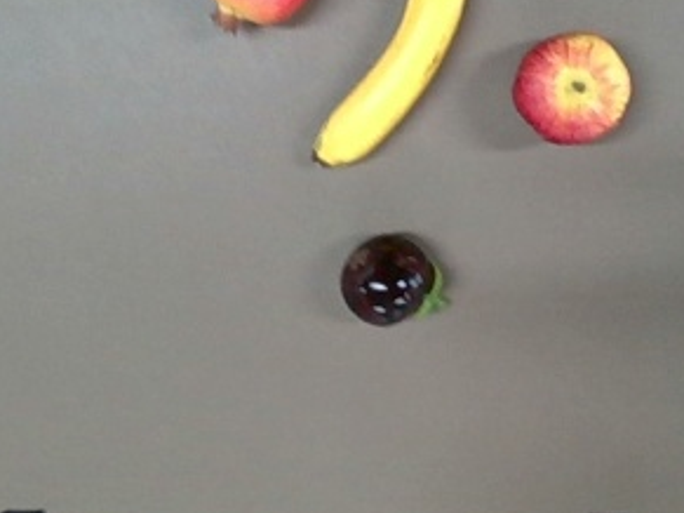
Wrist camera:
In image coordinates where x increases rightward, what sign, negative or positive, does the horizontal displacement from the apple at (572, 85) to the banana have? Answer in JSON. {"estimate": "negative"}
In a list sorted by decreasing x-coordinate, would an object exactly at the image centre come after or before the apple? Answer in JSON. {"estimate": "after"}
